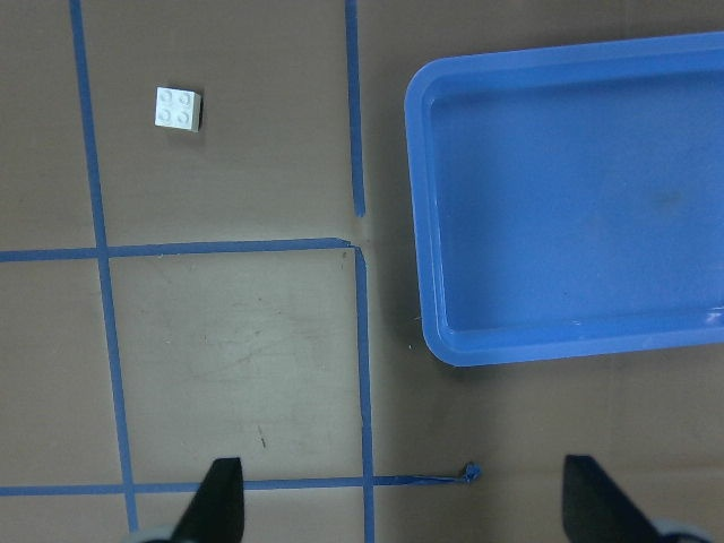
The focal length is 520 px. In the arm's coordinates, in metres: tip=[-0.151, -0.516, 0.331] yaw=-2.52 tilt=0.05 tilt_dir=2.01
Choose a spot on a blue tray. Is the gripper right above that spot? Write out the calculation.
Blue tray: at (567, 164)
Going straight down, the gripper lands at: (381, 280)
Error right in the image ≈ 0.169 m
Error up in the image ≈ 0.107 m
Image right, in the arm's axes = (cos(yaw), sin(yaw)) = (cos(-2.52), sin(-2.52)) = (-0.813, -0.582)
Image up, in the arm's axes = (-sin(yaw), cos(yaw)) = (0.582, -0.813)
Move = error right × image right + error up × image up = 0.169 × (-0.813, -0.582) + 0.107 × (0.582, -0.813) = (-0.075, -0.185) m
Target = tip + move = (-0.151, -0.516) + (-0.075, -0.185) = (-0.226, -0.701) m
Length of the move = √((-0.075)² + (-0.185)²) = 0.200 m
Lined up (within 0.02 m)? 0.200 ≥ 0.02, so no
